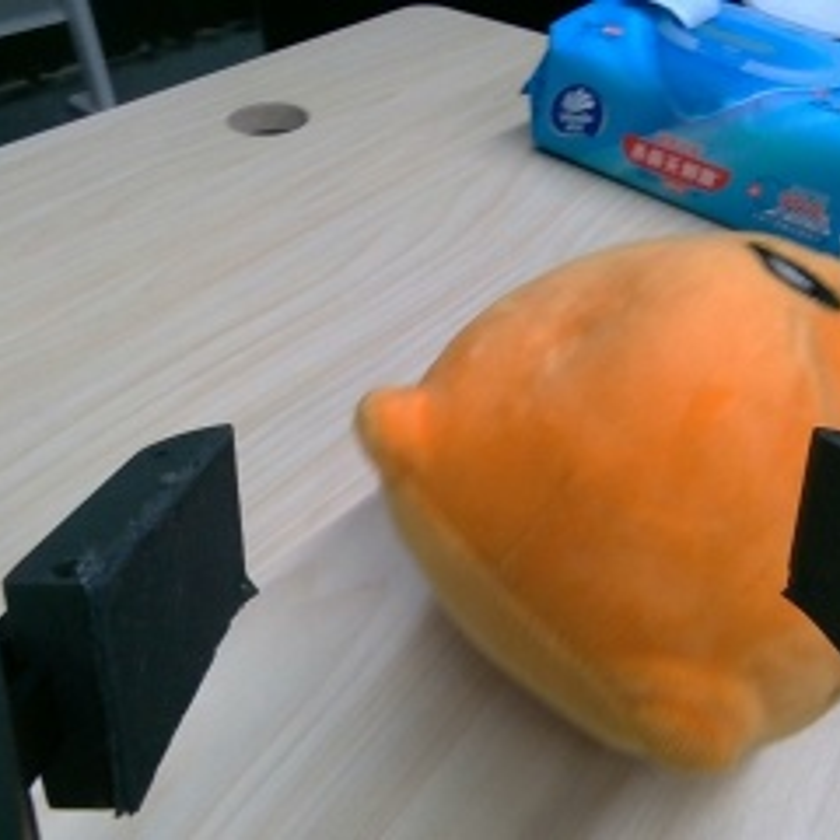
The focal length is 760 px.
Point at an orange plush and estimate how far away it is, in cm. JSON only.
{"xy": [589, 453], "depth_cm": 14.8}
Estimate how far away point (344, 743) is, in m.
0.20
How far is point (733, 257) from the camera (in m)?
0.17
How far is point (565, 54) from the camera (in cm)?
40.1
